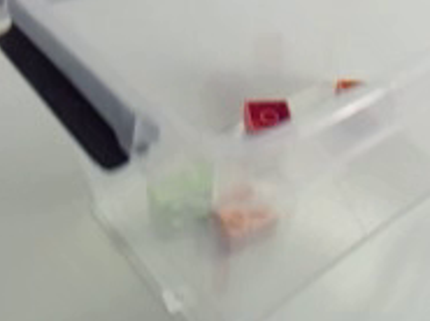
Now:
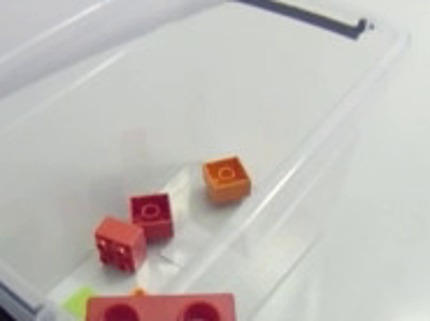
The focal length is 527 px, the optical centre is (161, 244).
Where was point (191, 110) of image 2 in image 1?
[333, 26]
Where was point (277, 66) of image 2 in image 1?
out of view
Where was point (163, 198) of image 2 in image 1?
[283, 105]
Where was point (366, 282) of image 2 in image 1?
out of view
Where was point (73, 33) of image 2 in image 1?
out of view
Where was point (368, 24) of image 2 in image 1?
out of view
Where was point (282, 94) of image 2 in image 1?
out of view
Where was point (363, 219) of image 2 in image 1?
out of view
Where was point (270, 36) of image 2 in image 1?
out of view
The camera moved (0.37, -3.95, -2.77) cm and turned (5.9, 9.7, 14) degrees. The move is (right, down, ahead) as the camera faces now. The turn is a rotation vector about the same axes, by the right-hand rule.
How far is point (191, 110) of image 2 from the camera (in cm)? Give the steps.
Same point in image 1: (333, 26)
Lens distortion: too large to triangulate
Estimated depth ≈ 44.1 cm
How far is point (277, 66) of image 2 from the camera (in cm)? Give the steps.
Same point in image 1: out of view, so can't triangulate
Estimated depth ≈ 37.7 cm
